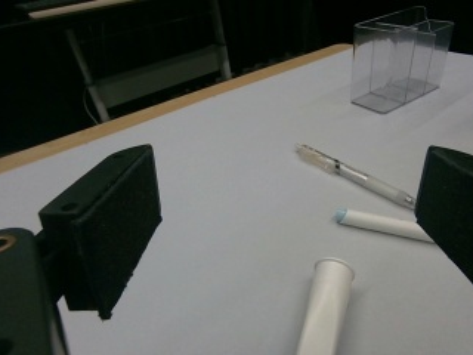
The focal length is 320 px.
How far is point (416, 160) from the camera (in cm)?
32.7
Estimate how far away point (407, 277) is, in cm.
22.0
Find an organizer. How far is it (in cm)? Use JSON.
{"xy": [402, 40], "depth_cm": 37.3}
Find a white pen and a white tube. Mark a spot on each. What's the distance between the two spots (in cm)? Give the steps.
White pen: at (314, 157), depth: about 34.1 cm
White tube: at (330, 290), depth: about 19.2 cm
Offset across the image: about 9.0 cm
Depth offset = 34.1 - 19.2 = 14.9 cm
Distance = sqrt(offset across the image^2 + depth offset^2) = sqrt(9.0^2 + 14.9^2) = 17.4 cm
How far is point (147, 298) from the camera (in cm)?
22.8
